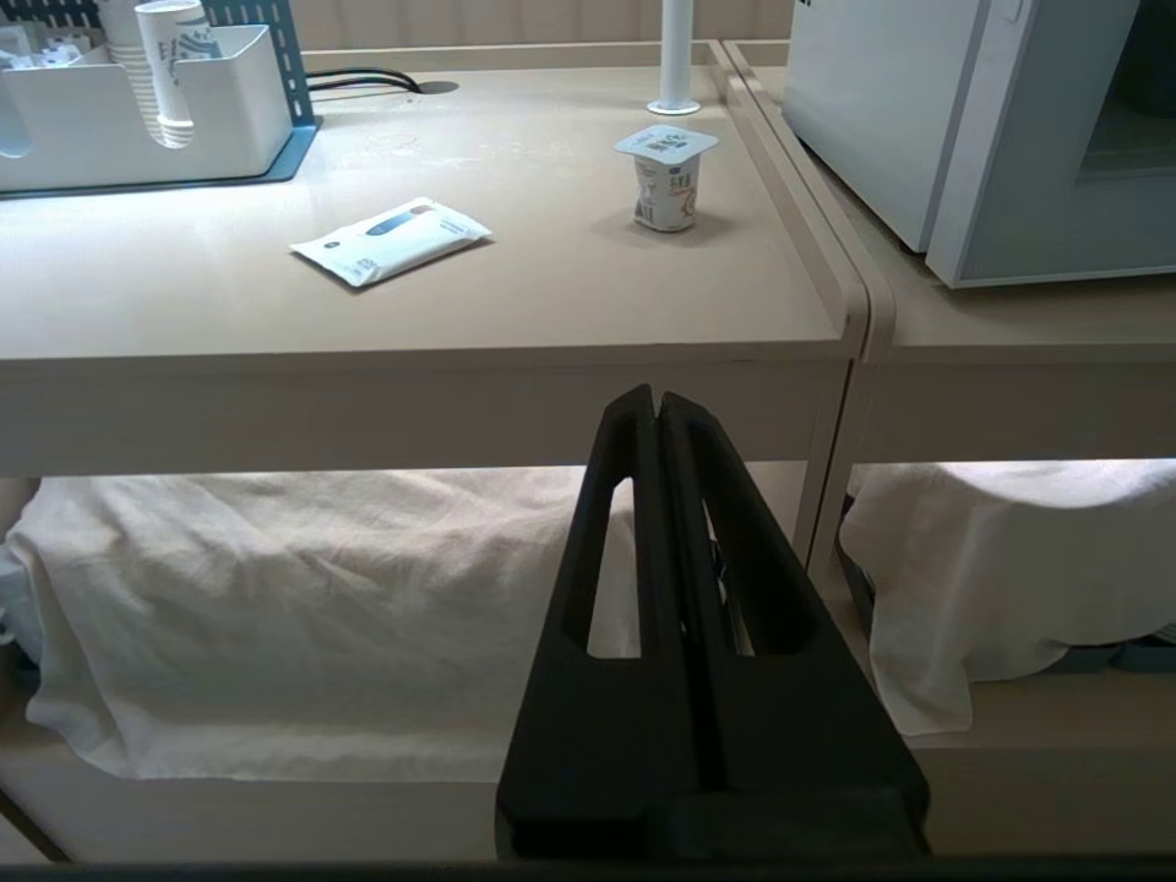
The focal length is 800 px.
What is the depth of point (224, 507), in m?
0.837
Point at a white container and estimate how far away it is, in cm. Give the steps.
Pixel: (93, 148)
Edges: (87, 65), (103, 185)
Apparent size = √((103 − 87)² + (185 − 65)²) = 121 px
True size ≈ 9.9 cm
Depth = focal length × true size / apparent size = 800 × 9.9 / 121 = 65.5 cm
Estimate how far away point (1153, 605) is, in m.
0.798
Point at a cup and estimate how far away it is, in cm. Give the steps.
Pixel: (665, 148)
Edges: (643, 225), (671, 126)
Apparent size = √((671 − 643)² + (225 − 126)²) = 103 px
True size ≈ 7.7 cm
Depth = focal length × true size / apparent size = 800 × 7.7 / 103 = 59.8 cm
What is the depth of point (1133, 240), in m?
0.509
